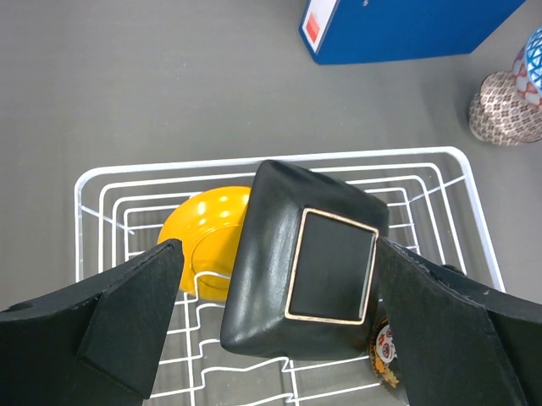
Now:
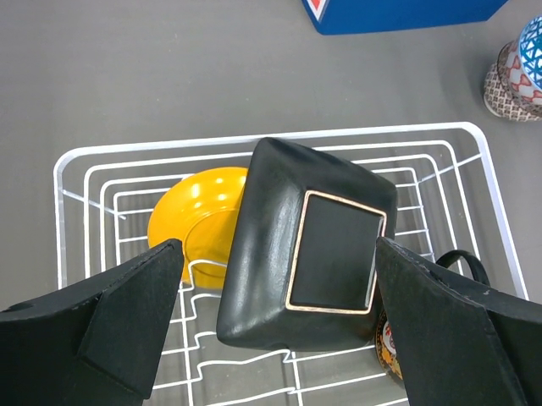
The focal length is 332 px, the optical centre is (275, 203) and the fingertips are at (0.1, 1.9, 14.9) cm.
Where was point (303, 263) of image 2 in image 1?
[301, 275]
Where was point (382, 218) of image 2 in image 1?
[374, 235]
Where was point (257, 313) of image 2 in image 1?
[258, 321]
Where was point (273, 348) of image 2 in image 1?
[272, 355]
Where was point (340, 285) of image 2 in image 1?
[335, 296]
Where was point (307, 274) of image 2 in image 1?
[305, 285]
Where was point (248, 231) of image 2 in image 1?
[250, 245]
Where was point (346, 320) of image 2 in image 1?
[342, 330]
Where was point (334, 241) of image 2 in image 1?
[329, 255]
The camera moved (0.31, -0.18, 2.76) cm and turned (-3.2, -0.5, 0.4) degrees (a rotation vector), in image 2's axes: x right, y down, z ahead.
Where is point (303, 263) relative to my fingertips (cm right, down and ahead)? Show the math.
Same point in image 1: (301, 275)
Lens distortion: small
Without the rotation = (301, 275) rotated by (3.2, 0.5, -0.4) degrees = (304, 256)
Disparity in y = 256 - 263 = -7 px, too small to triangulate
Depth by eye ≈ 28.4 cm
Right of the camera = (x - centre x) × depth / focal length = (303 - 275) × 28.4 / 332 = 2.4 cm
Down from the camera = (y - centre y) × depth / focal length = (263 - 203) × 28.4 / 332 = 5.1 cm
Offset = (right, down, depth) - fingertips = (2.4, 5.1, 28.4) - (0.1, 1.9, 14.9) = (2.3, 3.2, 13.5) cm
If I closed now, would that point be between the fingertips? no
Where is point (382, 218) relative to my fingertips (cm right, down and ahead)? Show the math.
Same point in image 1: (374, 235)
Lens distortion: small
Without the rotation = (374, 235) rotated by (3.2, 0.5, -0.4) degrees = (377, 216)
Disparity in x = 377 - 382 = -5 px, too small to triangulate
Depth by eye ≈ 33.1 cm
Right of the camera = (x - centre x) × depth / focal length = (382 - 275) × 33.1 / 332 = 10.7 cm
Down from the camera = (y - centre y) × depth / focal length = (218 - 203) × 33.1 / 332 = 1.5 cm
Offset = (right, down, depth) - fingertips = (10.7, 1.5, 33.1) - (0.1, 1.9, 14.9) = (10.6, -0.4, 18.2) cm
If I closed now, would that point be between the fingertips? no
